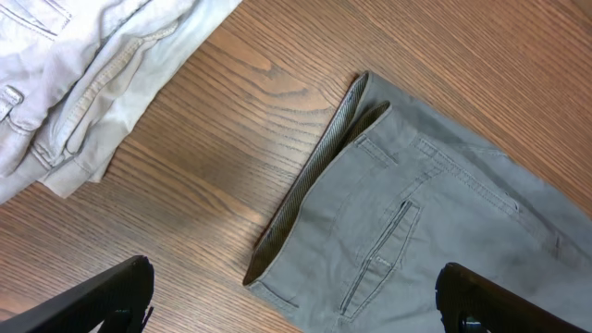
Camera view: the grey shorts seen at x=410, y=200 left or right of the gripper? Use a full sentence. With the gripper as reference, the grey shorts sit to the right.
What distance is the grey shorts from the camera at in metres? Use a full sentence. The camera is separated from the grey shorts by 0.314 m.
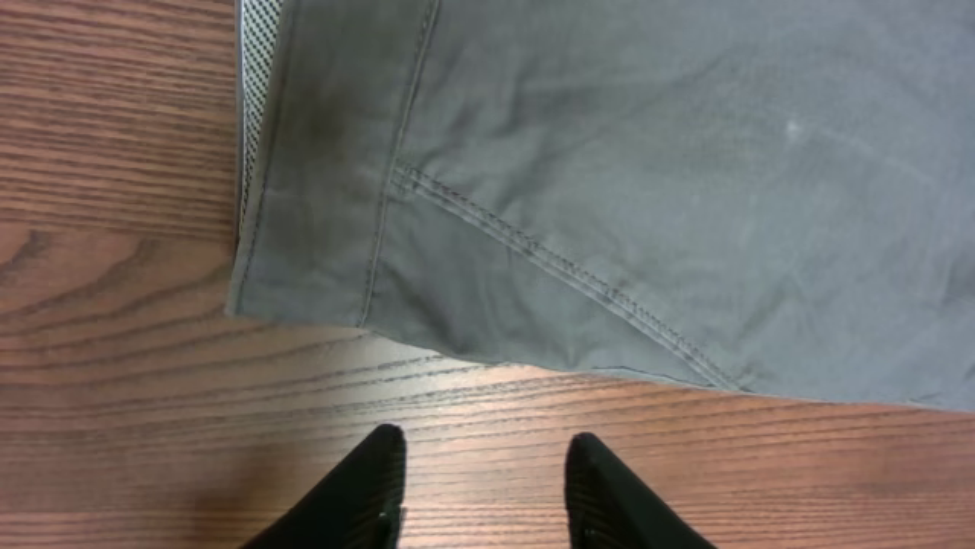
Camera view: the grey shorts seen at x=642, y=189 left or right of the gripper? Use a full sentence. With the gripper as reference, the grey shorts sit to the right.
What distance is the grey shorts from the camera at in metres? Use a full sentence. The camera is separated from the grey shorts by 0.170 m.
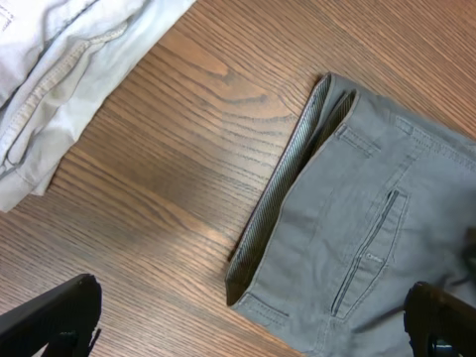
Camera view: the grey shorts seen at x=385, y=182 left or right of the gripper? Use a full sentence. With the gripper as reference, the grey shorts sit to the right.
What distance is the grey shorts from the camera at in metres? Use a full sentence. The camera is separated from the grey shorts by 0.306 m.
